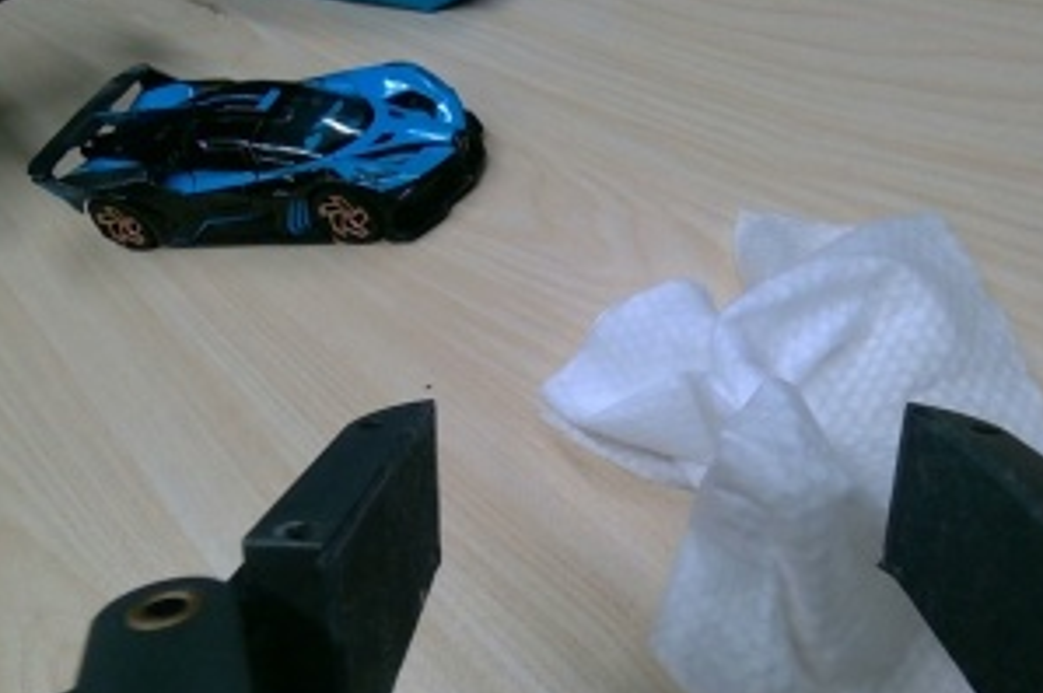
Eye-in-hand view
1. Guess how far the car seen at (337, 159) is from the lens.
23.4 centimetres
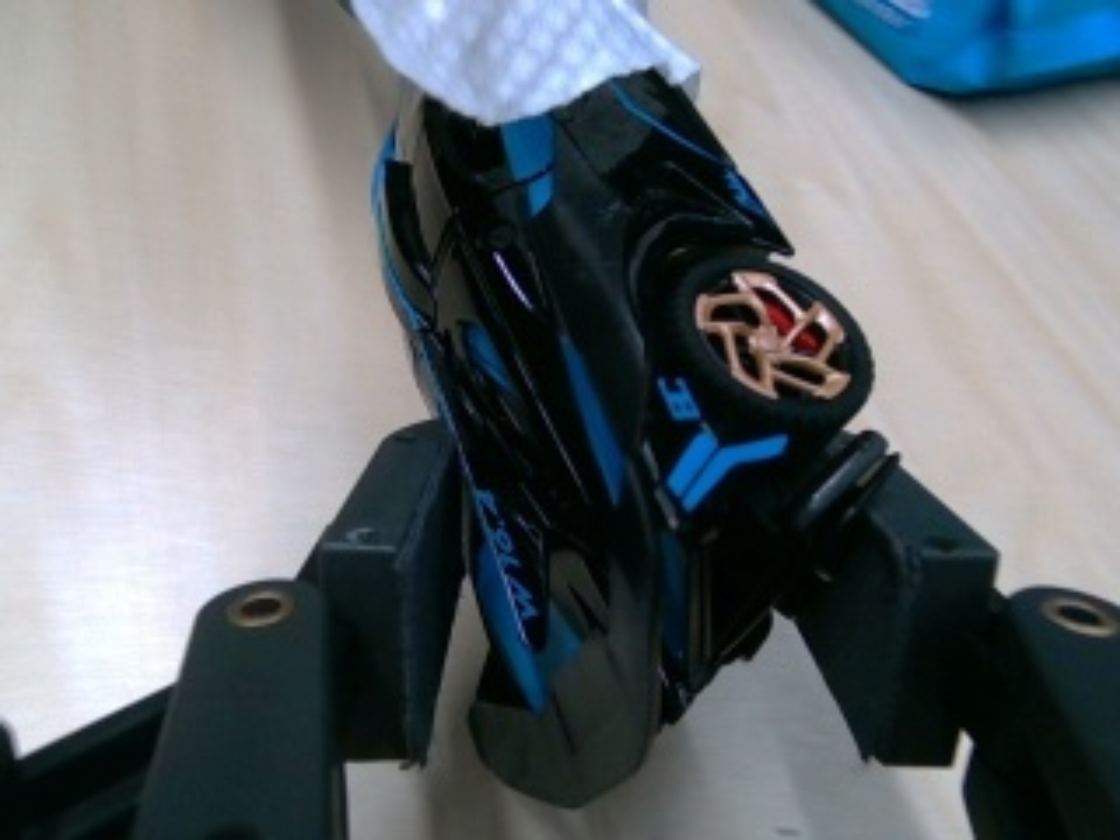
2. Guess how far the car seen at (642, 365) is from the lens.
6.8 centimetres
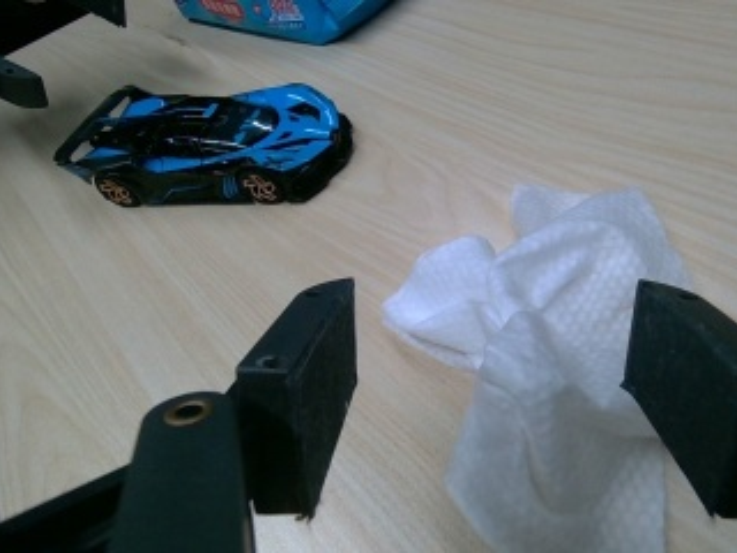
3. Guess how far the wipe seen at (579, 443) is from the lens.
12.5 centimetres
